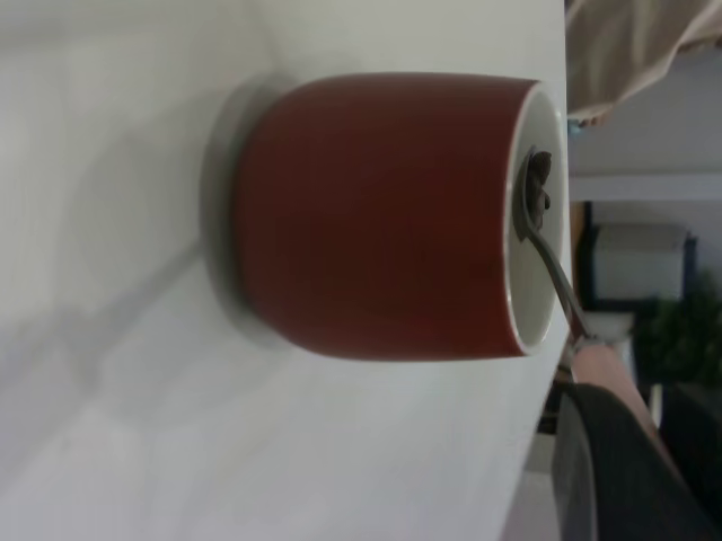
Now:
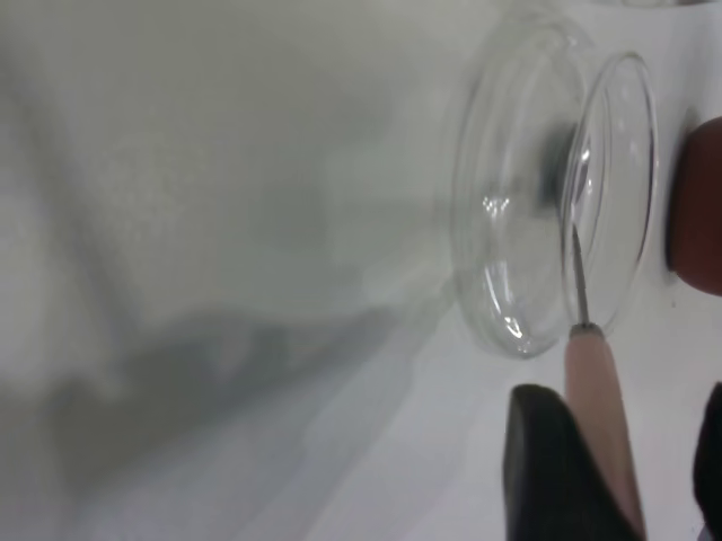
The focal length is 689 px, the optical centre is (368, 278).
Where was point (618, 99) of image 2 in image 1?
out of view
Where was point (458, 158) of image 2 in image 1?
out of view
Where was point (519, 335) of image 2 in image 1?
out of view
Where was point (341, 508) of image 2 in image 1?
out of view
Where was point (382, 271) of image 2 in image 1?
out of view
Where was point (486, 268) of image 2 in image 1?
out of view
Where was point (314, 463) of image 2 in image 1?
out of view
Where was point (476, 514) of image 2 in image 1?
out of view
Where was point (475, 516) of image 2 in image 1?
out of view
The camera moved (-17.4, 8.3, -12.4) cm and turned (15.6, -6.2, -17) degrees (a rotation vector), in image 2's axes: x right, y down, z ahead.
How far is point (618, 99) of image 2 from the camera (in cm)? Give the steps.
In image 1: out of view, so can't triangulate
Depth by eye ≈ 25.4 cm
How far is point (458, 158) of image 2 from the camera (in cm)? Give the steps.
In image 1: out of view, so can't triangulate
Depth by eye ≈ 16.4 cm
